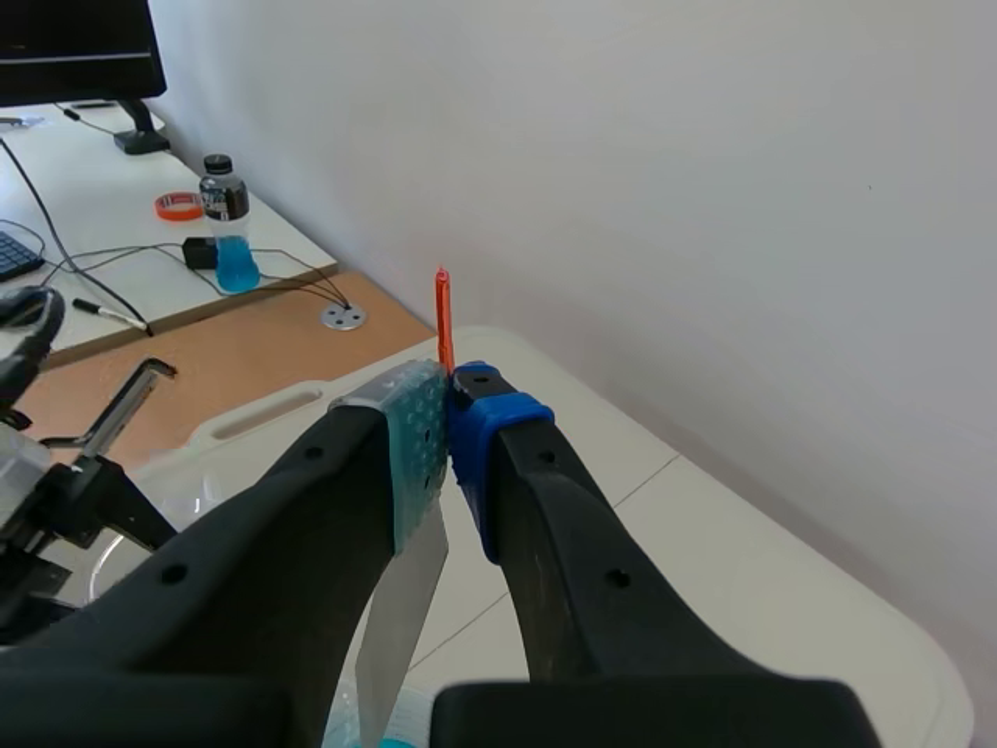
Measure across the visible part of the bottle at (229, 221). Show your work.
Real size ≈ 22.4 cm
Endpoints: (216, 155), (243, 290)
Size in pixels = √((243 - 216)² + (290 - 155)²) = 138 px
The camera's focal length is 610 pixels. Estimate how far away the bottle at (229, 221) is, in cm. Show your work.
Depth = focal length · real size / size in pixels = 610 · 22.4 / 138 = 99.0 cm
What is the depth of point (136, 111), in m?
1.414
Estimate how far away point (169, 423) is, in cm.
81.5
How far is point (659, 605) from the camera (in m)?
0.063
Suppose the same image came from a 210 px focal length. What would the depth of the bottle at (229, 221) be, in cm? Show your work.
Depth = focal length · real size / size in pixels = 210 · 22.4 / 138 = 34.1 cm
